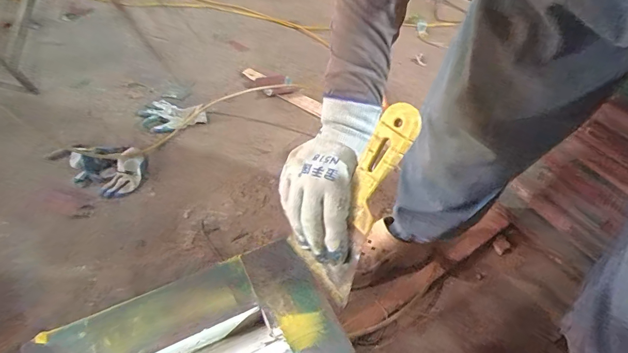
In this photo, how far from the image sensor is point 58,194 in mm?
997

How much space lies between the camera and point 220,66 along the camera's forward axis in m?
1.35

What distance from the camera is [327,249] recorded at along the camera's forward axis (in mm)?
379

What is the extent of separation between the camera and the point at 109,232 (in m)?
0.90

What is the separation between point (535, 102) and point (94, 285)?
33.59 inches

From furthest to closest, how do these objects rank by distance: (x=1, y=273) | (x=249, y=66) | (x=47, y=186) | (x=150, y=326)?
(x=249, y=66) → (x=47, y=186) → (x=1, y=273) → (x=150, y=326)

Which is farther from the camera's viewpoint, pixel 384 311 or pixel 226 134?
pixel 226 134

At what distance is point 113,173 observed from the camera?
98.7 centimetres

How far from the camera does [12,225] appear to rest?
92.3 cm

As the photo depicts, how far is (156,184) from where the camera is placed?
3.283 ft

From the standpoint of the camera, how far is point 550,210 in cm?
80.3

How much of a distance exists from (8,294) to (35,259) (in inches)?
3.45

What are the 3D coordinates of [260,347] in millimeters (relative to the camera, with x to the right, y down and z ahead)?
(-49, 156, 354)

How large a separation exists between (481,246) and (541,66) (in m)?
0.53

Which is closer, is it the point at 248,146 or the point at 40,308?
the point at 40,308

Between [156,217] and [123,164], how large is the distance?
6.81 inches

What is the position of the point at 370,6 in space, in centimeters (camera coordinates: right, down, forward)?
(5.3, -15.9, 36.6)

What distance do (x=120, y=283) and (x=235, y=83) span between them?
0.72 m

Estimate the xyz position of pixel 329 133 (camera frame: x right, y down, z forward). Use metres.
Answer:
(0.016, -0.044, 0.396)

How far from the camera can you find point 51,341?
35.8cm

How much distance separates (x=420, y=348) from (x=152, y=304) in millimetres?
520

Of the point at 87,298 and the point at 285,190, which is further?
the point at 87,298

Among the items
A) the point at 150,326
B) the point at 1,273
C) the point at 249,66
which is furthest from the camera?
the point at 249,66
